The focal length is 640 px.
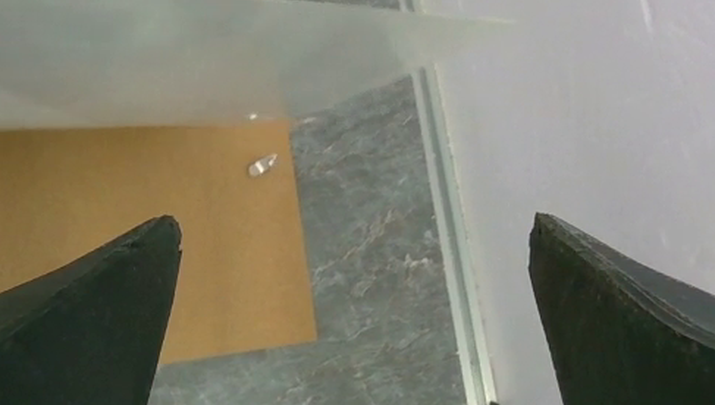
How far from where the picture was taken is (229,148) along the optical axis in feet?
1.299

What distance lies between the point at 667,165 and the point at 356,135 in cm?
19.7

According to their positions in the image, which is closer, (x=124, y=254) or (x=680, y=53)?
(x=124, y=254)

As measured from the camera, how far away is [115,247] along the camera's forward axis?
11.9 cm

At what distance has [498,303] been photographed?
470 mm

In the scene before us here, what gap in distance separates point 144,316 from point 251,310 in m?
0.251

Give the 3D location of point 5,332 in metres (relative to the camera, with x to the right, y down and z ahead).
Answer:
(-0.045, 0.016, 0.081)

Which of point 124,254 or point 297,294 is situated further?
point 297,294

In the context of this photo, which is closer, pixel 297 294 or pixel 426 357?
pixel 297 294

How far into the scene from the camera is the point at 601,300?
0.348 feet

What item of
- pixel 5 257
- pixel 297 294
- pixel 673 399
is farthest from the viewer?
pixel 297 294

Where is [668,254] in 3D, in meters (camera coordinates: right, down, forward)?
(0.173, 0.029, 0.355)

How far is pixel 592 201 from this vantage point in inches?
15.76

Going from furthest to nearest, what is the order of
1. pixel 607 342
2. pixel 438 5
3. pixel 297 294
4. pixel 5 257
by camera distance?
pixel 438 5 > pixel 297 294 > pixel 5 257 > pixel 607 342

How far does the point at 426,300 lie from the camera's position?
43.2 centimetres

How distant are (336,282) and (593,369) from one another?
0.300 m

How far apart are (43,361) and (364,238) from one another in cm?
33.9

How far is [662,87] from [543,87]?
92 mm

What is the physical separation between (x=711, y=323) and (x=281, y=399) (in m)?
0.315

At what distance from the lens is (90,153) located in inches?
14.07

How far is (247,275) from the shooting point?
1.244 ft

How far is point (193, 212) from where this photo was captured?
375 mm

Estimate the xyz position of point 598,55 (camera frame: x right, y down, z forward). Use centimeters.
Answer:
(15.1, -9.3, 39.1)
